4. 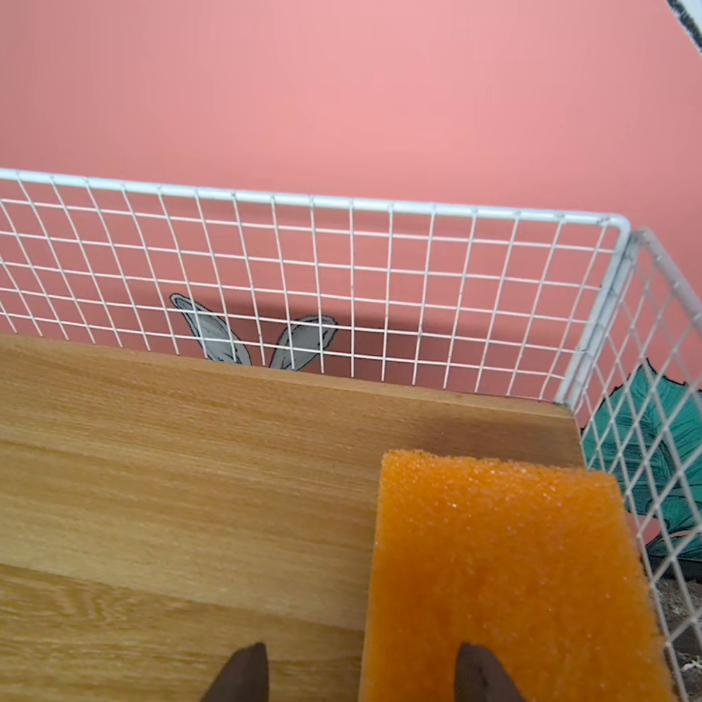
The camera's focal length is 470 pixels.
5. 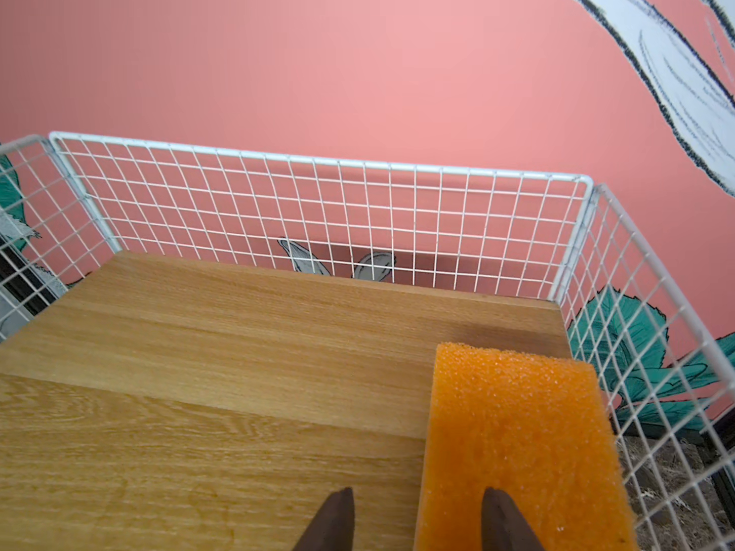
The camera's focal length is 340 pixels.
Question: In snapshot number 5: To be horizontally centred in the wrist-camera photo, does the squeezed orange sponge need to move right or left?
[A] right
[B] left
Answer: [B] left

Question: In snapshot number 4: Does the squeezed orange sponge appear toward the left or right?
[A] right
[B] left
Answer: [A] right

